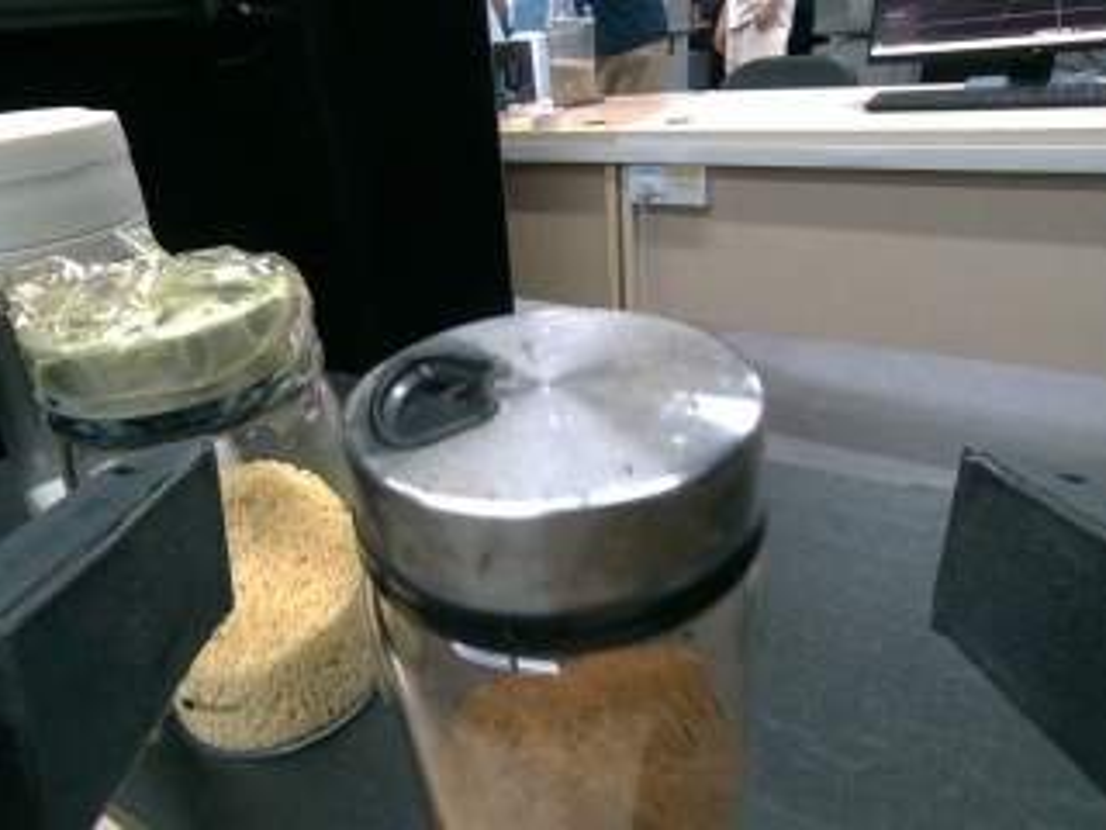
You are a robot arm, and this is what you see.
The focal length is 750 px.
1. I'm about to grab the lid at <554, 427>. How wide is it?
(A) 4.6 centimeters
(B) 8.5 centimeters
A
2. How far away does the lid at <554, 427> sit from the point where this was shot?
(A) 13.2 centimeters
(B) 8.9 centimeters
(C) 6.0 centimeters
B
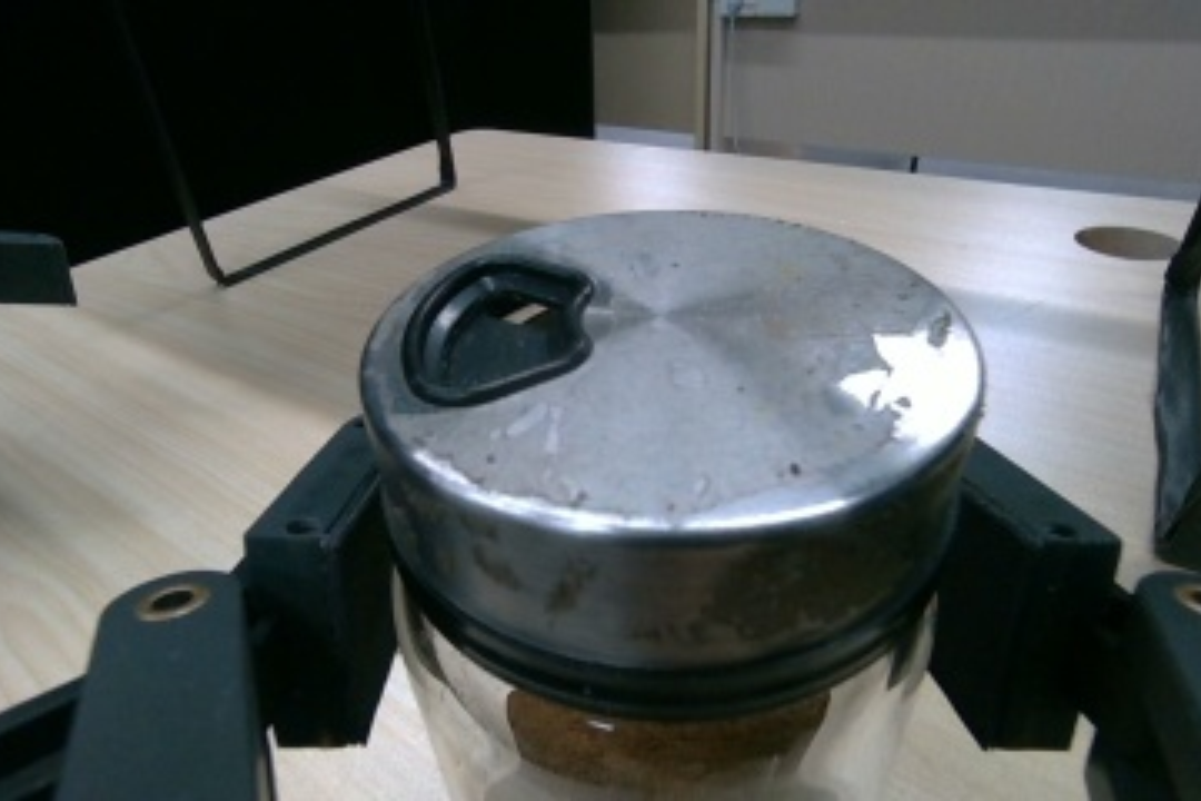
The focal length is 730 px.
3. I'm about to grab the metal lid at <672, 455>. How wide is it?
(A) 7.6 centimeters
(B) 4.9 centimeters
B
4. How far away does the metal lid at <672, 455> sit from the point where this was shot?
(A) 12.5 centimeters
(B) 59.2 centimeters
(C) 27.2 centimeters
(D) 5.7 centimeters
D
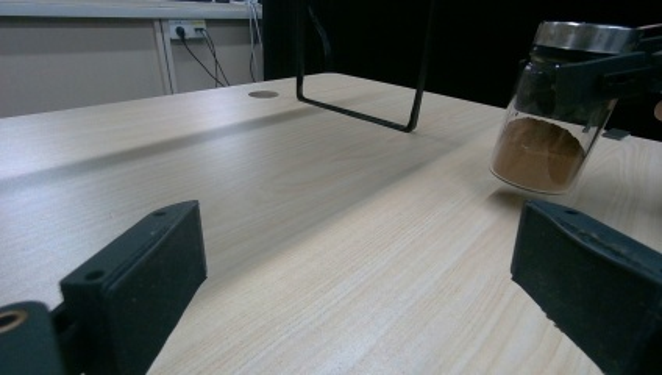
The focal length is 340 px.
5. How far away does the lid at <565, 35> sit from the point where this was shot?
(A) 12.2 centimeters
(B) 68.6 centimeters
(C) 21.7 centimeters
(D) 38.6 centimeters
C
